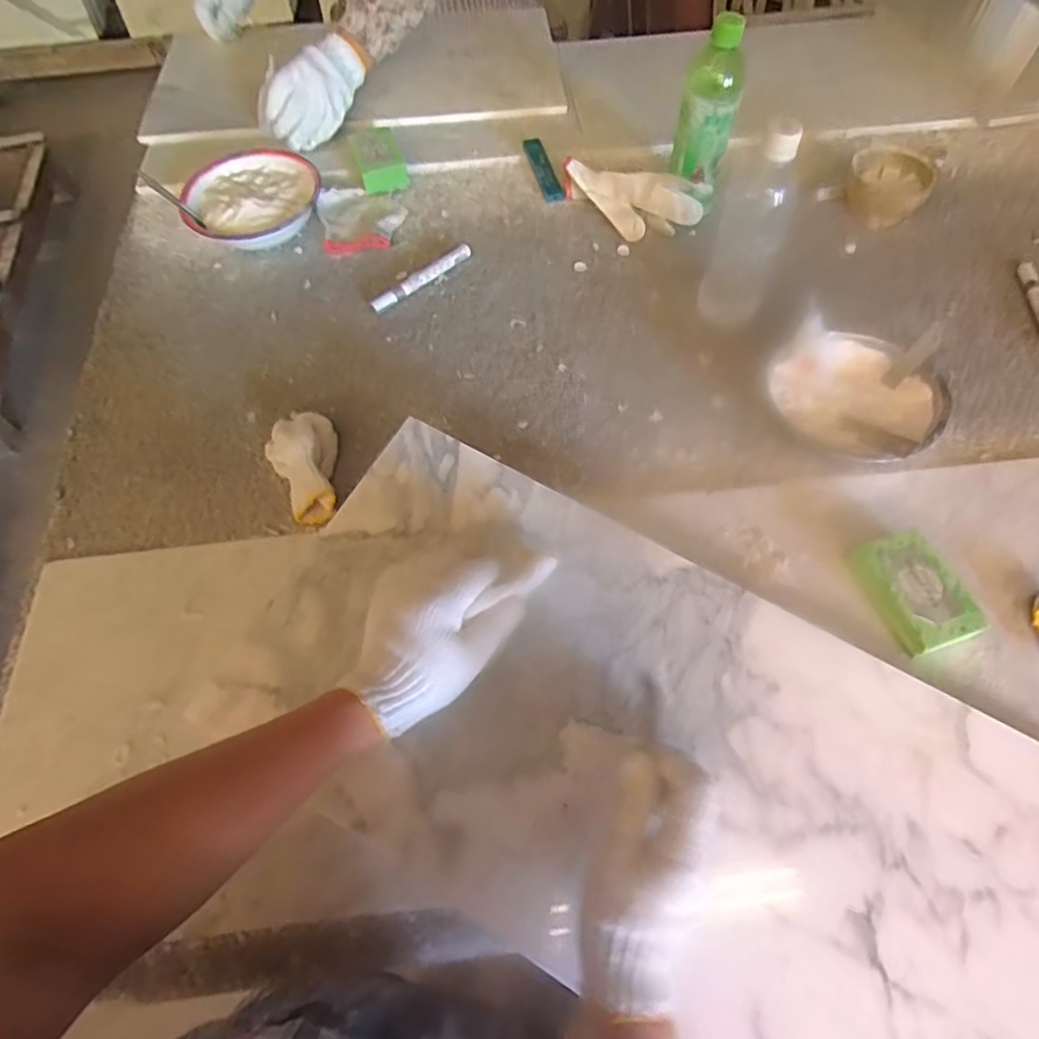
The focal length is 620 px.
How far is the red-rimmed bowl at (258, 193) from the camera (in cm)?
77.8
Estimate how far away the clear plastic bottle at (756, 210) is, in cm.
61.9
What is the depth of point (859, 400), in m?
0.57
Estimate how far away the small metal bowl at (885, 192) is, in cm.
75.5
